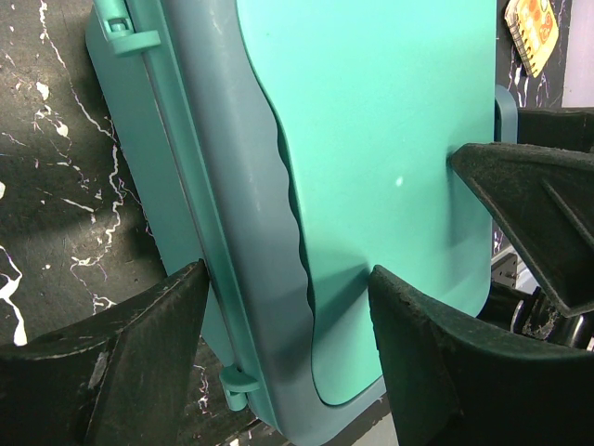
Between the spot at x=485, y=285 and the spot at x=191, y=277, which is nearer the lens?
That would be the spot at x=191, y=277.
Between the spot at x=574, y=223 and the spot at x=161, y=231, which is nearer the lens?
That would be the spot at x=574, y=223.
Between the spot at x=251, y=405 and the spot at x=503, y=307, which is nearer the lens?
That would be the spot at x=251, y=405.
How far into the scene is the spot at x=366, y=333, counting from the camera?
About 15.5 cm.
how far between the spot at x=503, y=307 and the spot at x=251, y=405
About 44.4 cm, straight-line.
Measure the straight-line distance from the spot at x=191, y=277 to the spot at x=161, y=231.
Roughly 7.6 cm.
